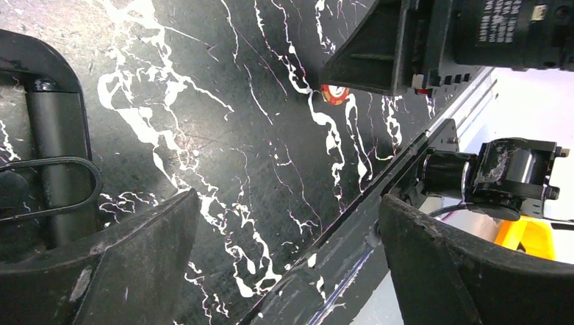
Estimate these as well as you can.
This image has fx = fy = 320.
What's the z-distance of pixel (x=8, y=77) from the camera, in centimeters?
16.0 centimeters

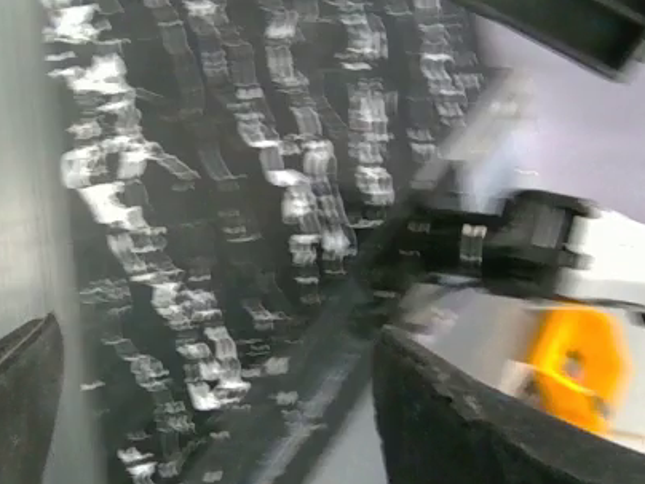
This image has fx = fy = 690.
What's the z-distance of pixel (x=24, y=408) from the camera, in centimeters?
11.1 centimeters

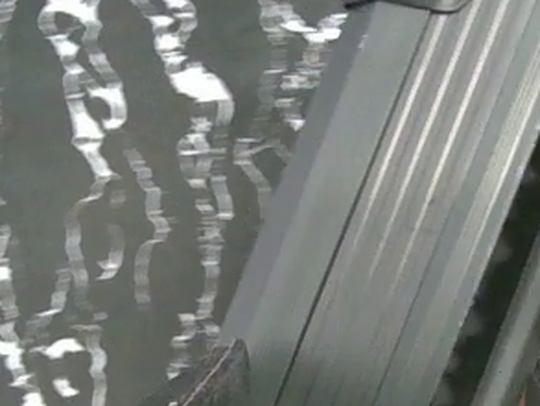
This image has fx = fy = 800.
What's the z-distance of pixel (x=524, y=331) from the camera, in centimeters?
32.8 centimeters

